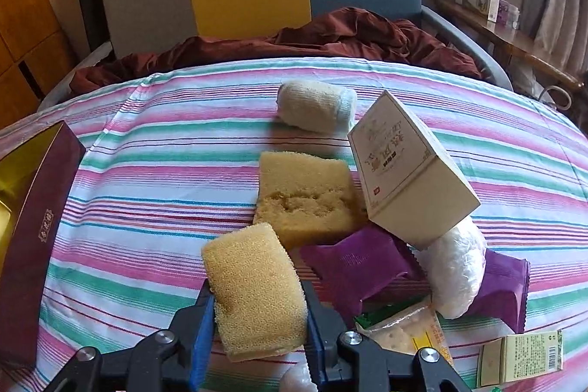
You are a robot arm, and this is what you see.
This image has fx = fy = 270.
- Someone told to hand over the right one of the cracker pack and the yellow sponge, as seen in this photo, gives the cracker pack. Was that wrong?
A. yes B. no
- B
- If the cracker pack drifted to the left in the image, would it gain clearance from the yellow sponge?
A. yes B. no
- B
